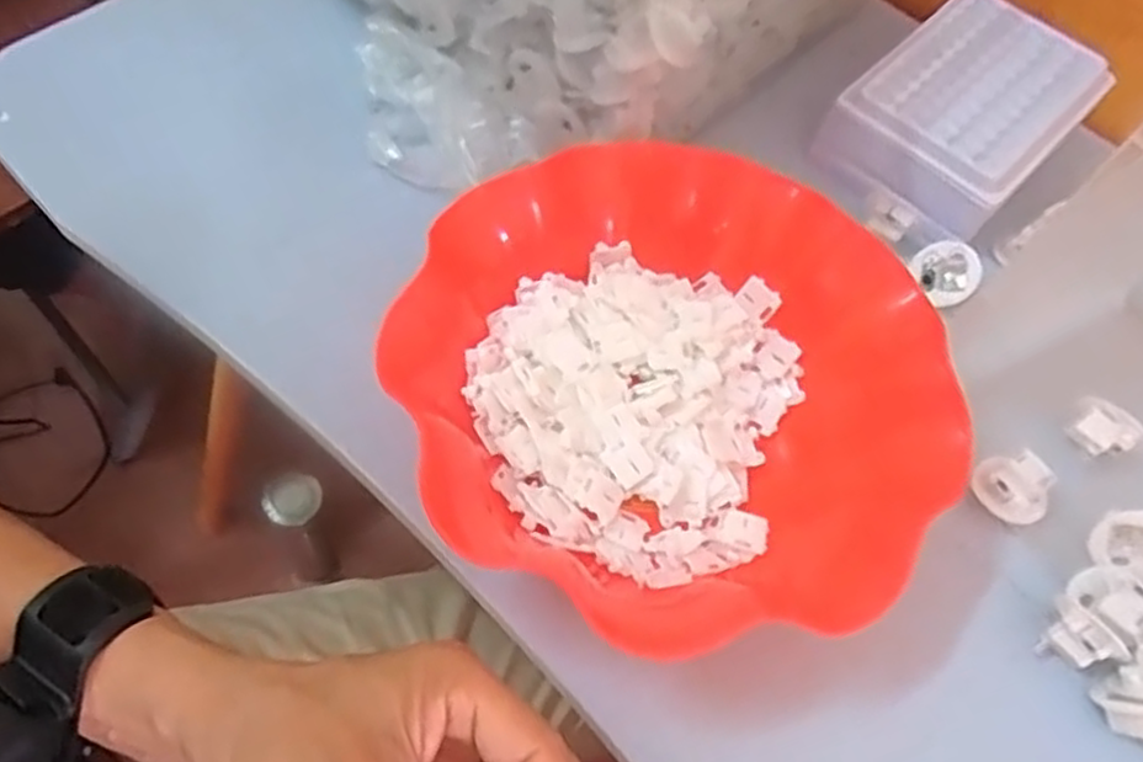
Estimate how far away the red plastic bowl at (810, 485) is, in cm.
37.2
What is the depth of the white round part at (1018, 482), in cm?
37.5
